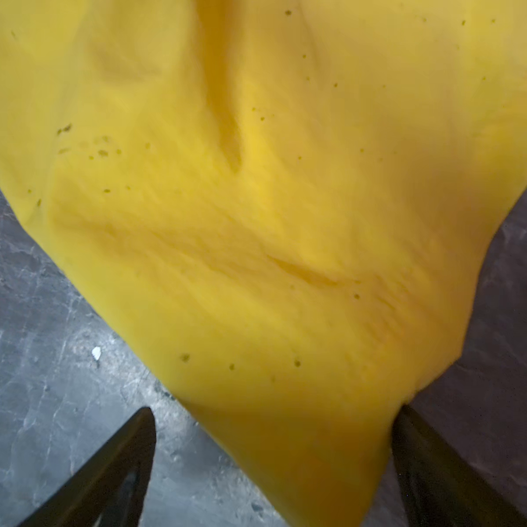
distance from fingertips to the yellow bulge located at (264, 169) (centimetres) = 8
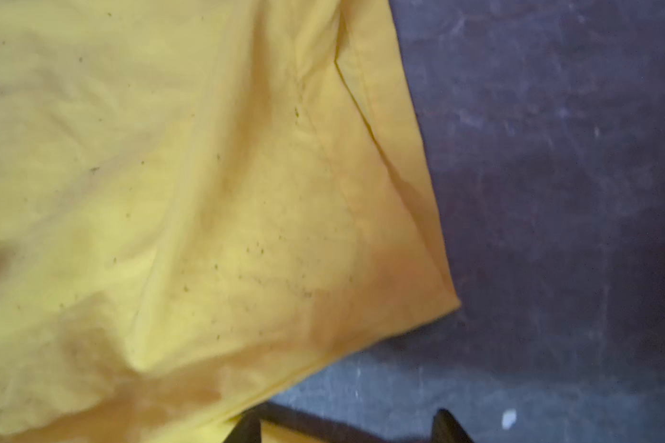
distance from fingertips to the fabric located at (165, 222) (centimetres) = 12
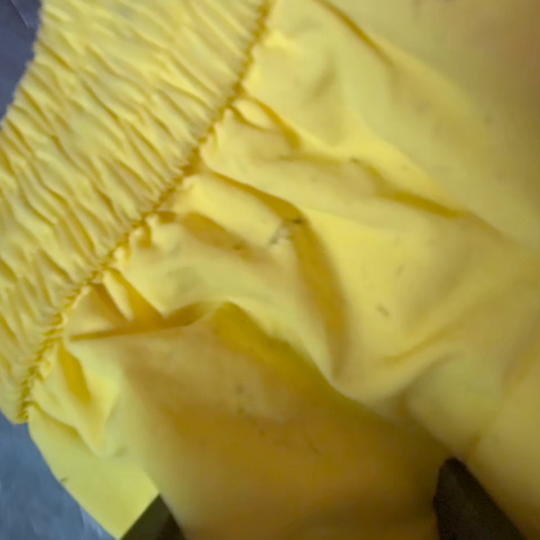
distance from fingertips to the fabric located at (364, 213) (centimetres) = 6
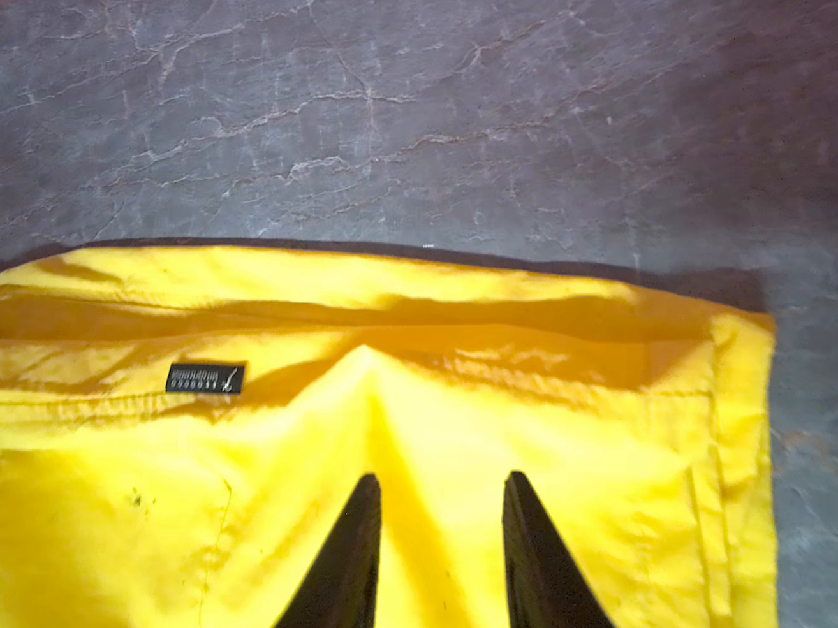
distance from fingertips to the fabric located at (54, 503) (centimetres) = 28
